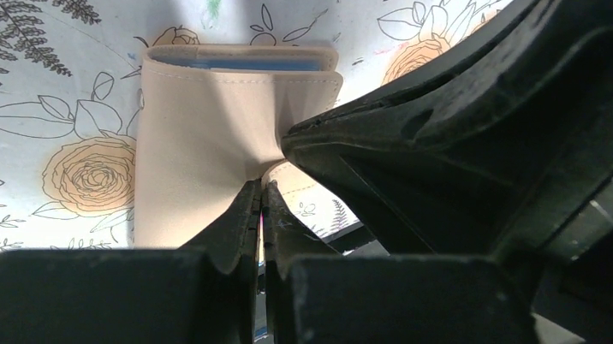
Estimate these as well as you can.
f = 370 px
[request] What's the distance to the floral cloth seen at [35, 9] from the camera position?
[reply] Around 0.098 meters.
[request] Is the floral cloth seen at [35, 9] sitting left or right of the fingertips?
[reply] Left for the floral cloth seen at [35, 9].
[request] Check whether the end effector's approach axis comes within 0.02 meters of the wallet seen at [229, 95].
[reply] No
